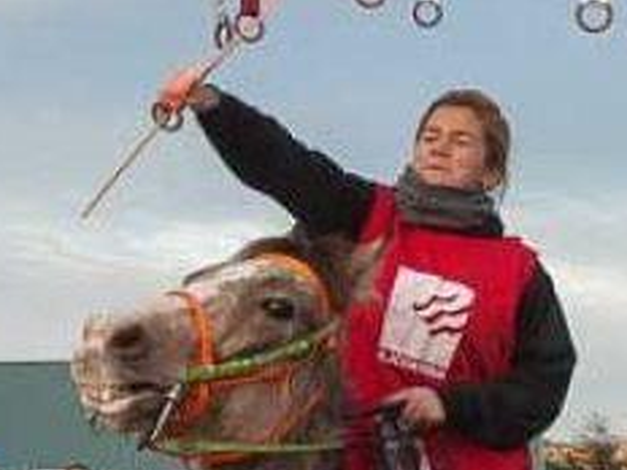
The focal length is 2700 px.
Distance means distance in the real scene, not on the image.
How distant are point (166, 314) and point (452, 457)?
3.26 feet

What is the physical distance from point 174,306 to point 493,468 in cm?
108

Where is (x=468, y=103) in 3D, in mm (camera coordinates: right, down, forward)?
(412, -349, 7250)

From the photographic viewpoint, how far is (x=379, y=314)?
7020 mm

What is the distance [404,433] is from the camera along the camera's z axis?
267 inches

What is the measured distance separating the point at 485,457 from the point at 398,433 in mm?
349

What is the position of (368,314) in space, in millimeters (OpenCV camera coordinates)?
(142, 206, 7009)

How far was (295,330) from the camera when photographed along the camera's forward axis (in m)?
6.64

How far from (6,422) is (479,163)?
37.8 metres

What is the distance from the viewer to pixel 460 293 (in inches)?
277

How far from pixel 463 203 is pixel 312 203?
42 centimetres

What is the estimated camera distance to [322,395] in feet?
21.9

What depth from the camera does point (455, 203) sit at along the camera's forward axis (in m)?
7.11

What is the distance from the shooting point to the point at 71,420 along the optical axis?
44.8 metres

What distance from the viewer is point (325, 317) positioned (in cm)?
672

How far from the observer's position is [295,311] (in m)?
6.63

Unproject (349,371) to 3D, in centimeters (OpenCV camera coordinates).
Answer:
(9, 35, 696)

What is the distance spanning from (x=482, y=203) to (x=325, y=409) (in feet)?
2.71
